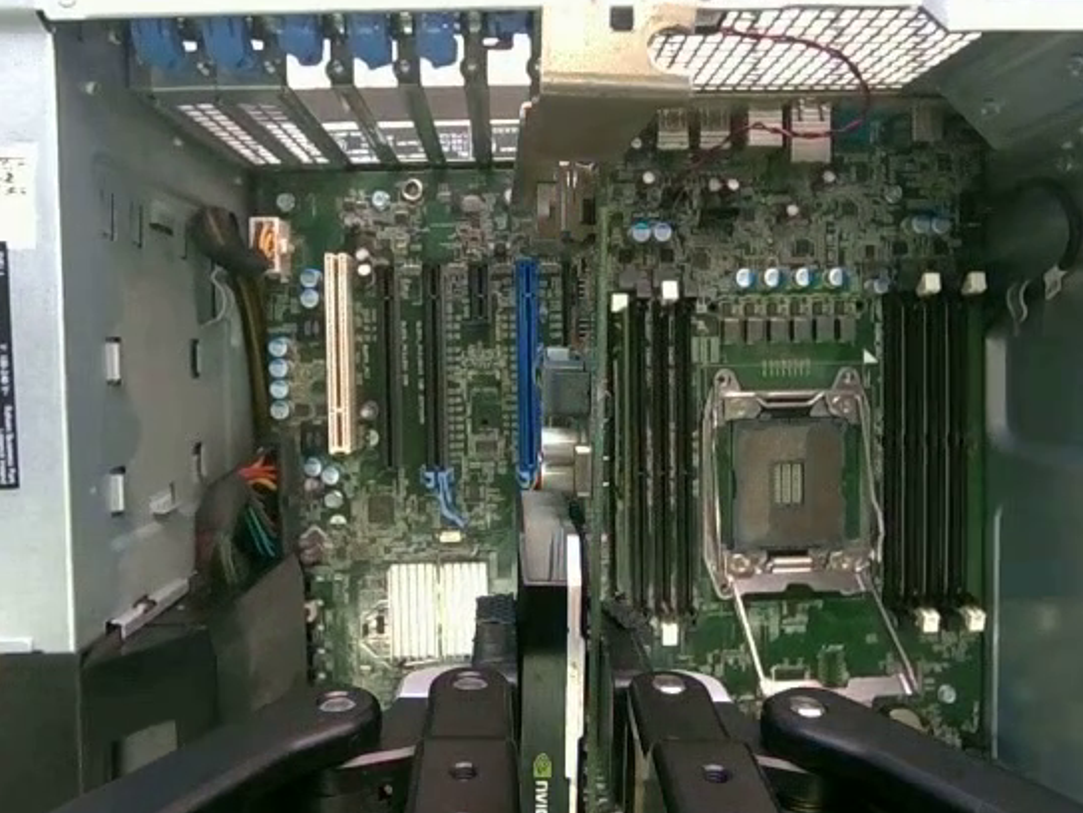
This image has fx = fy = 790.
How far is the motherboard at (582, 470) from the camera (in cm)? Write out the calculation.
Actual size ≈ 31.1 cm
Opposite edges: (283, 504), (980, 427)
Apparent size = √((980 - 283)² + (504 - 427)²) = 701 px
Distance = focal length × actual size / apparent size = 790 × 31.1 / 701 = 35.0 cm
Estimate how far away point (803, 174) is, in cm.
34.8
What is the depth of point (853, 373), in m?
0.351
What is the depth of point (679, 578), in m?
0.349
